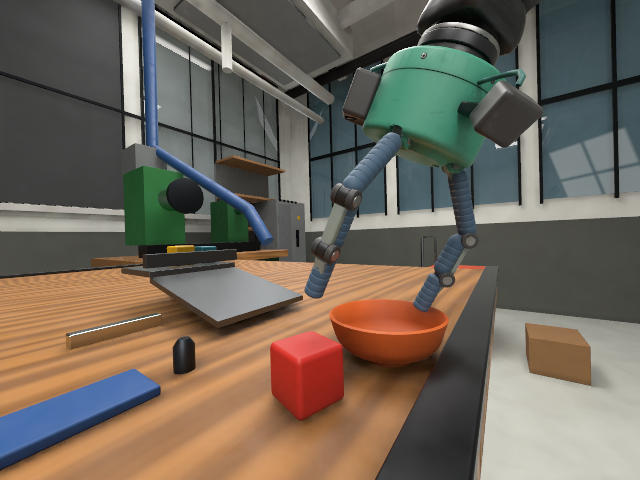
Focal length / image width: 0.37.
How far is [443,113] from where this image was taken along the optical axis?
18.0 centimetres

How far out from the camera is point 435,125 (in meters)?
0.182

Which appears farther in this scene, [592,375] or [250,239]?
[250,239]

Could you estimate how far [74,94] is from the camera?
259.6 cm

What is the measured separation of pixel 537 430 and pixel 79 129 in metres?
4.270

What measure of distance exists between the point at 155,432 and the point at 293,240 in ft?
11.694

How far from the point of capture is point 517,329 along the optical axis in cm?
259.0

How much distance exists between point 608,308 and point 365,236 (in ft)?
9.631

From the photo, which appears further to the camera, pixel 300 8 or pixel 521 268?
pixel 521 268

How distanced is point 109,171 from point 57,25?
4.553ft

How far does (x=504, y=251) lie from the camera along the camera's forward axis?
328.9 centimetres

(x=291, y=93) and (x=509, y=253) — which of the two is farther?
(x=291, y=93)

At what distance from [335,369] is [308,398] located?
25mm

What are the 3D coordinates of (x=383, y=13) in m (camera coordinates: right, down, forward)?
(0.864, -3.082, 3.526)

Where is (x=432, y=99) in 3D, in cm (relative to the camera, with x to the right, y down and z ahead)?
(7.8, -9.8, 18.0)

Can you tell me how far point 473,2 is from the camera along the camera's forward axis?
0.174 m

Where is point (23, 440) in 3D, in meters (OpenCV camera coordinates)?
(-0.163, 0.111, 0.143)

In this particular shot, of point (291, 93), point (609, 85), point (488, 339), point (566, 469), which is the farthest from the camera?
point (291, 93)

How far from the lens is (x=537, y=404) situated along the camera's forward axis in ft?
4.768

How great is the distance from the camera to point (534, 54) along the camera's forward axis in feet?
10.123

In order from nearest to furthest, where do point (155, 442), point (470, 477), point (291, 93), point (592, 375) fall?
point (470, 477) → point (155, 442) → point (592, 375) → point (291, 93)

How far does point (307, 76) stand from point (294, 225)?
7.722 feet

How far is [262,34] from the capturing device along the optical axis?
321.1 cm
